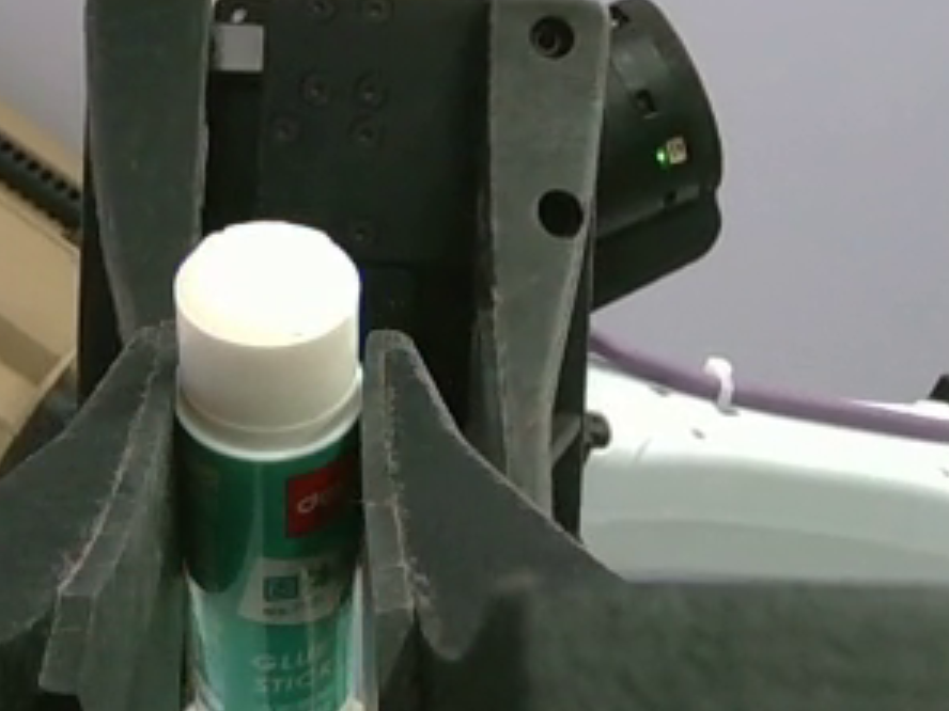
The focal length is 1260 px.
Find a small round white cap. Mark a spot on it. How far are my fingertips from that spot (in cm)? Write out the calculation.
Where the fingertips would meet: at (280, 360), depth ≈ 14.9 cm
Small round white cap: at (267, 296), depth ≈ 11.7 cm
Ahead = object depth - fingertip depth = 11.7 - 14.9 = -3.2 cm
Right of the fingertips ≈ 0.0 cm
Down from the fingertips ≈ -1.0 cm
Straight-line distance = sqrt(ahead^2 + right^2 + down^2) = sqrt((-3.2)^2 + 0.0^2 + (-1.0)^2) = 3.4 cm
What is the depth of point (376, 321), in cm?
22.9
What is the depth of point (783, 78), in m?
0.758
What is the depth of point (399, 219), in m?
0.229
